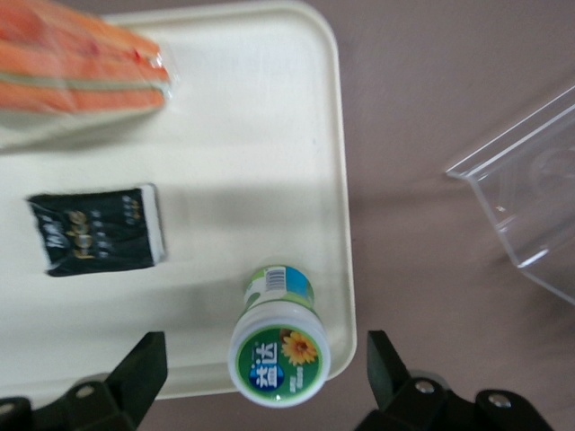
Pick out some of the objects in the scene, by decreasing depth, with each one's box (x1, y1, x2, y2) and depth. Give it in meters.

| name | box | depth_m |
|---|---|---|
| clear plastic box | [447, 86, 575, 304] | 0.250 |
| white tray | [0, 2, 356, 406] | 0.240 |
| black snack packet | [28, 185, 164, 277] | 0.218 |

